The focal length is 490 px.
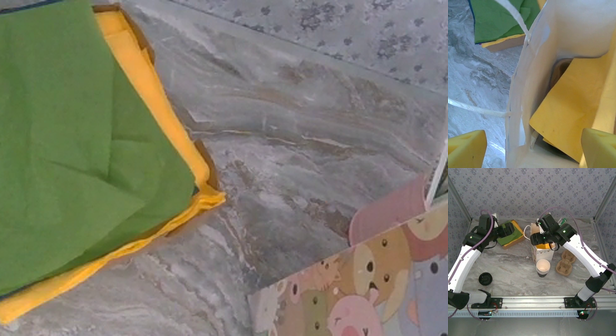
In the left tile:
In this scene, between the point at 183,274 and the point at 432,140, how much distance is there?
397mm

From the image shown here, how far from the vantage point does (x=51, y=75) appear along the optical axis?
39.5 centimetres

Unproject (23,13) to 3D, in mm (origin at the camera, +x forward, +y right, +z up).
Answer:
(406, -154, 118)

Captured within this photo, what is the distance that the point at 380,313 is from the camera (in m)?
0.270

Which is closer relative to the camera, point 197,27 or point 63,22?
point 63,22

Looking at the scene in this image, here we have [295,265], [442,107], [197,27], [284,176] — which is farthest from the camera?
[442,107]

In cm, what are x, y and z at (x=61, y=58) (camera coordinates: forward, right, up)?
(40.4, -12.5, 8.4)

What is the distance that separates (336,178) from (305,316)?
0.238m

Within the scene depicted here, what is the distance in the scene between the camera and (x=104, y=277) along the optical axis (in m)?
0.407

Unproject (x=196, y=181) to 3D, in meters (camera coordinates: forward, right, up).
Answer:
(0.418, -0.023, -0.012)

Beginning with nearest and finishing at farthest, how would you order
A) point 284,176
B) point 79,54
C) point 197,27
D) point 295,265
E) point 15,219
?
point 15,219 < point 79,54 < point 295,265 < point 284,176 < point 197,27

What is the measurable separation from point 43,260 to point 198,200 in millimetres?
129

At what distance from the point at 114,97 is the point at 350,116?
0.998 ft

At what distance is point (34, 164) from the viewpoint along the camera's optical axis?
14.25 inches

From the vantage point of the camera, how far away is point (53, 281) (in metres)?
0.329

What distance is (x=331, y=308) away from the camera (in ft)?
1.034

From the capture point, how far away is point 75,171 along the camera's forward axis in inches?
14.42

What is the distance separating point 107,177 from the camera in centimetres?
37.7

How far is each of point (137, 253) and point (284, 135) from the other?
216 mm

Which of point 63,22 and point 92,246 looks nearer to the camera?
point 92,246

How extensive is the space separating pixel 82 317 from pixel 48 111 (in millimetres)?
161

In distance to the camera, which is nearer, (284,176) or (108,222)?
(108,222)

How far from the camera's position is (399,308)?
257mm
